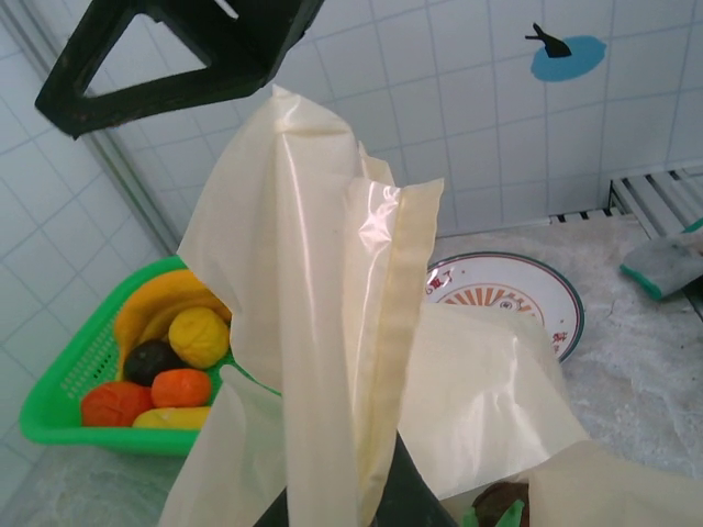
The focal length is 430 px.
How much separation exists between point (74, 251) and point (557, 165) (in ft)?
2.31

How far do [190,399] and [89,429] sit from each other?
95 millimetres

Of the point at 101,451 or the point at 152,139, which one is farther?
the point at 152,139

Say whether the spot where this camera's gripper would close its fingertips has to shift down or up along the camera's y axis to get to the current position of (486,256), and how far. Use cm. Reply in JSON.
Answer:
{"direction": "up", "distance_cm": 4.4}

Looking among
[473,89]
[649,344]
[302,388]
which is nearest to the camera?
[302,388]

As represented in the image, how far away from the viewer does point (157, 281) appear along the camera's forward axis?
1.681 feet

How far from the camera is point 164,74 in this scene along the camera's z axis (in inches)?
23.66

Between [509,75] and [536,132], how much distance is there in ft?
0.29

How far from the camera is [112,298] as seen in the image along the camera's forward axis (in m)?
0.55

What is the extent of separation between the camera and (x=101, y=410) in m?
0.44

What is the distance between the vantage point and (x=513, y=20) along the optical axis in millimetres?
508

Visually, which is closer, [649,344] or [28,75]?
[649,344]

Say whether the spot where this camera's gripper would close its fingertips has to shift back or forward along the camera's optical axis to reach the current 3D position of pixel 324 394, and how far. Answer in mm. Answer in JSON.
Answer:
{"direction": "back", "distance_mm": 28}

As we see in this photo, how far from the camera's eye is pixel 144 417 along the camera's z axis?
0.43 m

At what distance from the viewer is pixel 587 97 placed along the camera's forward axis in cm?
55.1

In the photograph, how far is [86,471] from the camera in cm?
47.2

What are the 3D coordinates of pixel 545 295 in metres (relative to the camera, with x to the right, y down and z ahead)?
(0.214, 0.033, 0.471)

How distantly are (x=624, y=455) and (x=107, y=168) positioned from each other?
2.483 ft

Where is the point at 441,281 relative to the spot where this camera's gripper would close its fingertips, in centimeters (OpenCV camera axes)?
(11.1, -1.3, 43.7)

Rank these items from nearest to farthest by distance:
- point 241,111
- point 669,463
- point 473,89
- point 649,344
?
point 669,463 < point 649,344 < point 473,89 < point 241,111

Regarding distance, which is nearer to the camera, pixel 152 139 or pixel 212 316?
pixel 212 316

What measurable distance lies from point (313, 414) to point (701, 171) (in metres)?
0.72

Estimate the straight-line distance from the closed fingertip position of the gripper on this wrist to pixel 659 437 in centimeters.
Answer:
36.7

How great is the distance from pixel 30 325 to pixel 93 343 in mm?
107

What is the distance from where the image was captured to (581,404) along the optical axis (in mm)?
382

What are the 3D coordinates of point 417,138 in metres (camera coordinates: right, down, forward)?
(0.097, -0.181, 0.615)

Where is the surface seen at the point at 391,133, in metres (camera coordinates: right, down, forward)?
(0.059, -0.189, 0.615)
